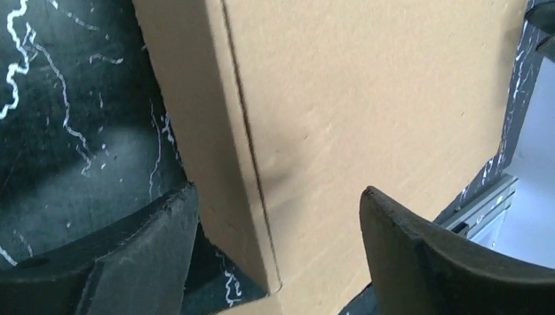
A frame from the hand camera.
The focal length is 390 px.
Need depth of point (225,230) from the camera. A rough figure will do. Looks like 19 centimetres.
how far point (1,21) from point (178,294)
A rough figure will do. About 11 centimetres.
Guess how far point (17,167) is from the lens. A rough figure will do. 15 centimetres or so.
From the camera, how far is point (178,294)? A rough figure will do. Its depth is about 12 centimetres.
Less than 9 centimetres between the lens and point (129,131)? no
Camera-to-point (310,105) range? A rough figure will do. 15 centimetres or so.
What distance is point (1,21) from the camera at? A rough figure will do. It's 13 centimetres away.
